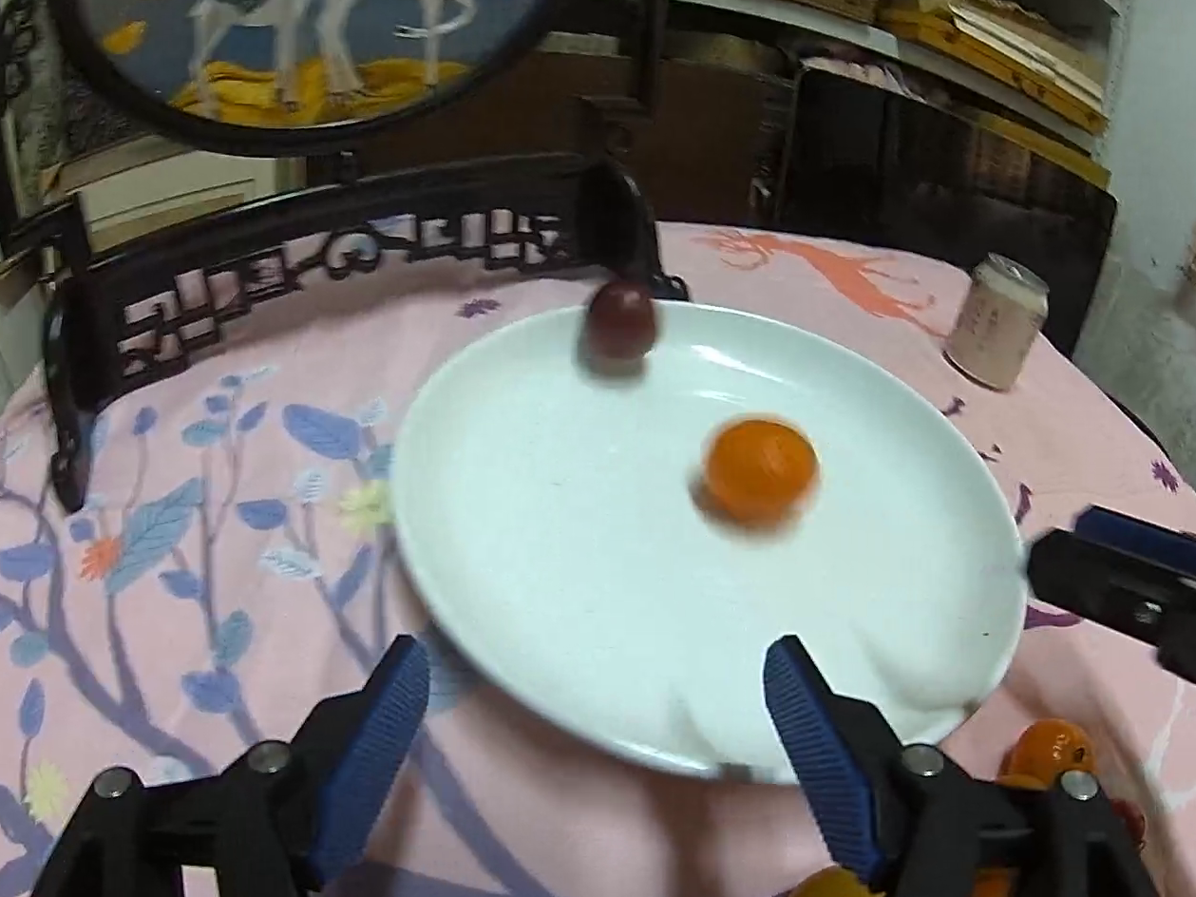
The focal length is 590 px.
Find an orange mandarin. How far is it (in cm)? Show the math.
Position in the image: (761, 465)
Endpoints: (705, 454), (809, 494)
Span in the image = √((809 − 705)² + (494 − 454)²) = 111 px
Physical span ≈ 4.3 cm
Distance = focal length × physical span ÷ span in the image = 590 × 4.3 ÷ 111 = 22.9 cm
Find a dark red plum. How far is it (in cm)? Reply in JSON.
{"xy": [620, 327], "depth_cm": 26.8}
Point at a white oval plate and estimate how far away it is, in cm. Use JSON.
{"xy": [576, 629], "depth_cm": 18.6}
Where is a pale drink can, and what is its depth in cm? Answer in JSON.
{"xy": [998, 325], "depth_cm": 32.9}
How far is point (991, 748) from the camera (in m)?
0.164
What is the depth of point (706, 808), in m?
0.151
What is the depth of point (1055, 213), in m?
1.114
